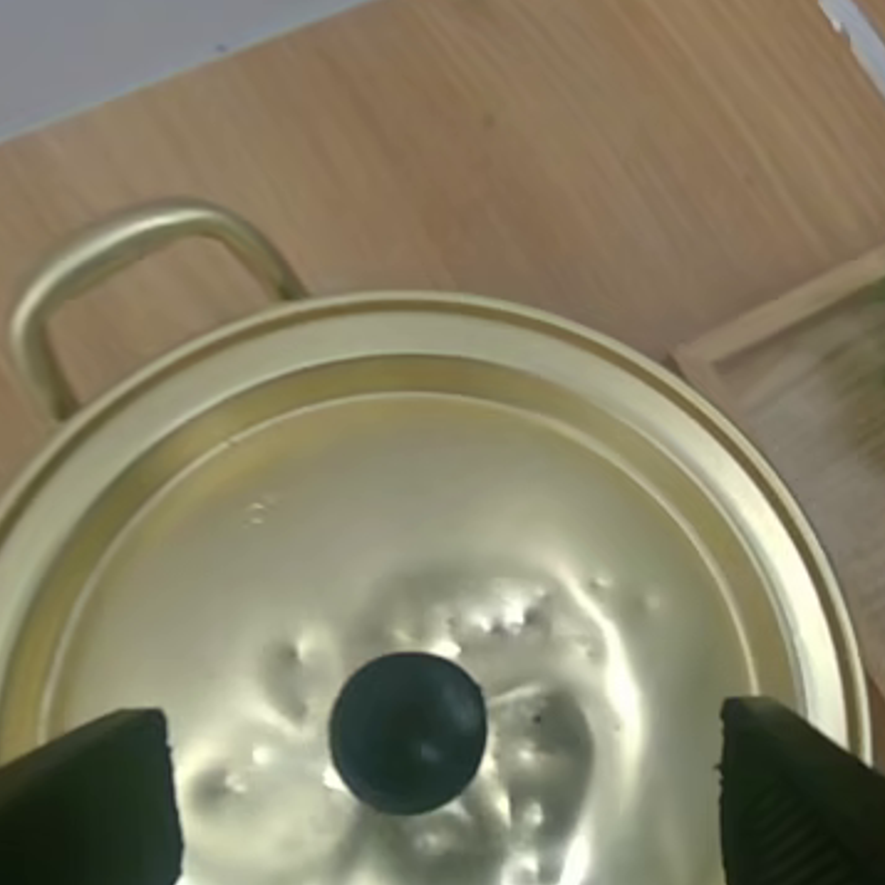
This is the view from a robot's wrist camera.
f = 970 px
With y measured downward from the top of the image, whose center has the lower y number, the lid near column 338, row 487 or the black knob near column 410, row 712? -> the lid
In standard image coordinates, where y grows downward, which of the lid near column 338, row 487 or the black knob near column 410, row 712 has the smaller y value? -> the lid
